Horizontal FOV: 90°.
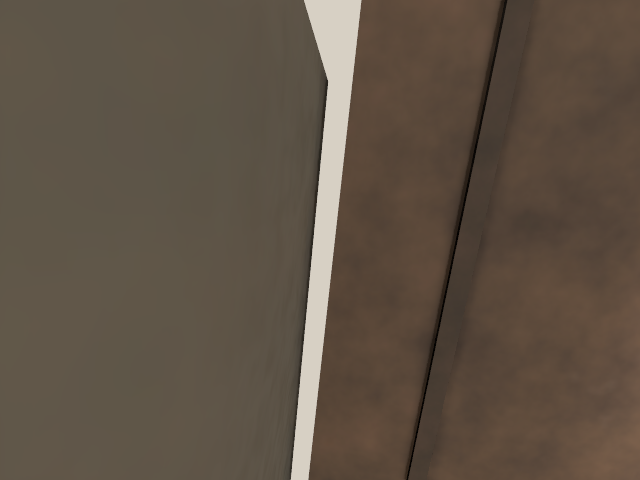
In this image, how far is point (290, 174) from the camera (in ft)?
1.130

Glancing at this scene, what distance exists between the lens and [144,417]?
0.118 m

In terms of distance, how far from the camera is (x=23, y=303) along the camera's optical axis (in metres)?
0.067

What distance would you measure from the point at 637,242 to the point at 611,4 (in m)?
0.349

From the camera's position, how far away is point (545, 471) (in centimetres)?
61.7

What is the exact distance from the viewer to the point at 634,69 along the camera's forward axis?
45.1 cm

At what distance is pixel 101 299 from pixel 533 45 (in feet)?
1.958

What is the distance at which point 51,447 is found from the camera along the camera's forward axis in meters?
0.079

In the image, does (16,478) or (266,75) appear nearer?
(16,478)

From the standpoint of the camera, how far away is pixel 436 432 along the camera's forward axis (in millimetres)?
609

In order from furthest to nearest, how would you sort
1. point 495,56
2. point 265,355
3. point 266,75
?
point 495,56
point 265,355
point 266,75

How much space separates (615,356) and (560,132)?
398mm

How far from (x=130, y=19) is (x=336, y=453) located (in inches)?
30.01

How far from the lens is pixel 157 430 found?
12.8cm

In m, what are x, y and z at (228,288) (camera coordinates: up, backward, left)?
(-0.029, -0.192, 0.055)

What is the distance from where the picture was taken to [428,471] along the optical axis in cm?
64.4

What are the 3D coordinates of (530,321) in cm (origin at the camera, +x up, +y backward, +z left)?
(-14.1, -55.0, -36.4)

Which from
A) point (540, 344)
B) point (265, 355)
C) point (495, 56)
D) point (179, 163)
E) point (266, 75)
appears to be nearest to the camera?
point (179, 163)

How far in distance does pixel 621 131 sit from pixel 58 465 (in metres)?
0.678

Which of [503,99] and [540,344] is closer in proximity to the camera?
[503,99]

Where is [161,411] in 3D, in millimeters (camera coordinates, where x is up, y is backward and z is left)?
(-70, -130, 65)

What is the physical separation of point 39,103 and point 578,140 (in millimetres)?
620

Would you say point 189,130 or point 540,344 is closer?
point 189,130
